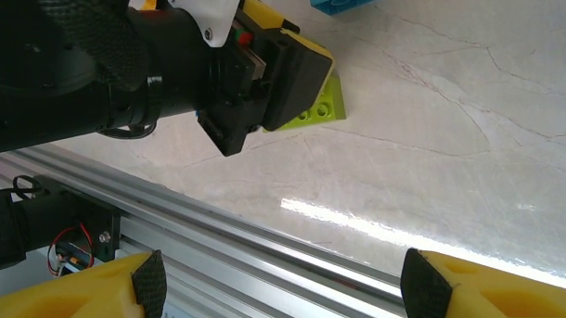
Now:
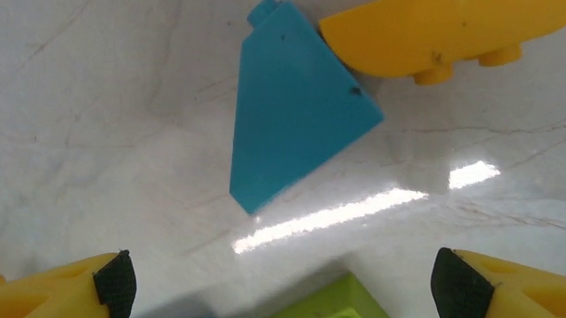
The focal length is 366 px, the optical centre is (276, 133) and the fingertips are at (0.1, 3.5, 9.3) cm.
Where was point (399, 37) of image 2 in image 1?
out of view
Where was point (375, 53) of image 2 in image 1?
out of view
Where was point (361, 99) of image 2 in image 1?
out of view
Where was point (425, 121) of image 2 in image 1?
[406, 14]
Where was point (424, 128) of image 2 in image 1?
[404, 18]
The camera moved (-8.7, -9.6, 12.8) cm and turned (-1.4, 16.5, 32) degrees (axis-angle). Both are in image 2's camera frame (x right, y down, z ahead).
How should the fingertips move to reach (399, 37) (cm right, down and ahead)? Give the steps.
Match in image 1: out of view, so can't triangulate
Estimated depth ≈ 8.5 cm
Right of the camera = (x - centre x) * depth / focal length = (399 - 276) * 8.5 / 366 = 2.9 cm
Down from the camera = (y - centre y) * depth / focal length = (37 - 133) * 8.5 / 366 = -2.2 cm
From the fingertips = (right, down, depth) - fingertips = (2.9, -2.2, 8.5) - (0.1, 3.5, 9.3) = (2.8, -5.7, -0.8) cm
Between the fingers? no
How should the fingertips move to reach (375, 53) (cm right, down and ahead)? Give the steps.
Match in image 1: out of view, so can't triangulate
Estimated depth ≈ 8.7 cm
Right of the camera = (x - centre x) * depth / focal length = (375 - 276) * 8.7 / 366 = 2.4 cm
Down from the camera = (y - centre y) * depth / focal length = (53 - 133) * 8.7 / 366 = -1.9 cm
From the fingertips = (right, down, depth) - fingertips = (2.4, -1.9, 8.7) - (0.1, 3.5, 9.3) = (2.3, -5.4, -0.6) cm
Between the fingers? no
